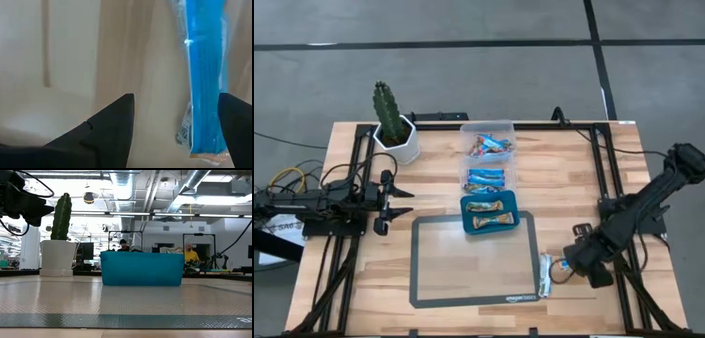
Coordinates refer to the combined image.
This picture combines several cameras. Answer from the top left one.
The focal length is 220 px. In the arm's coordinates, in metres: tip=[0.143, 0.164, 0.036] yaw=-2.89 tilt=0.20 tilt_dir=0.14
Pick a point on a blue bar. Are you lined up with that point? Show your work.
Blue bar: pixel (205, 52)
Where the gripper would land: (184, 68)
Offset right in the image ≈ 0.013 m
Offset up in the image ≈ 0.018 m
Image right, in the arm's axes = (cos(yaw), sin(yaw)) = (cos(-2.89), sin(-2.89)) = (-0.969, -0.249)
Image up, in the arm's axes = (-sin(yaw), cos(yaw)) = (0.249, -0.969)
Move = offset right * image right + offset up * image up = 0.013 * (-0.969, -0.249) + 0.018 * (0.249, -0.969) = (-0.008, -0.021) m
Goal = tip + move = (0.143, 0.164) + (-0.008, -0.021) = (0.135, 0.143) m
Length of the move = sqrt((-0.008)^2 + (-0.021)^2) = 0.022 m
Lined up (within 0.02 m)? 0.022 >= 0.02, so no
